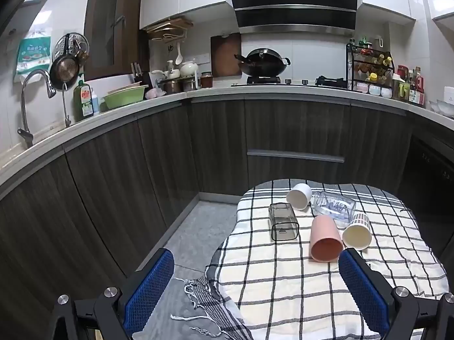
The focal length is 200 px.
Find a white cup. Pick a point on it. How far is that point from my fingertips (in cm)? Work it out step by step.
Where the fingertips would meet: at (256, 245), depth: about 13.1 cm
White cup: at (299, 197), depth: about 57.6 cm
Ahead = object depth - fingertip depth = 57.6 - 13.1 = 44.5 cm
Right of the fingertips: about 12.5 cm
Down from the fingertips: about -2.3 cm
Distance = sqrt(ahead^2 + right^2 + down^2) = sqrt(44.5^2 + 12.5^2 + (-2.3)^2) = 46.3 cm
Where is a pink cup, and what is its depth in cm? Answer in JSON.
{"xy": [326, 245], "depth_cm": 42.0}
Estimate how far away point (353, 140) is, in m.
1.026
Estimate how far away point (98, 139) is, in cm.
56.2
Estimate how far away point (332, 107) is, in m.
0.961
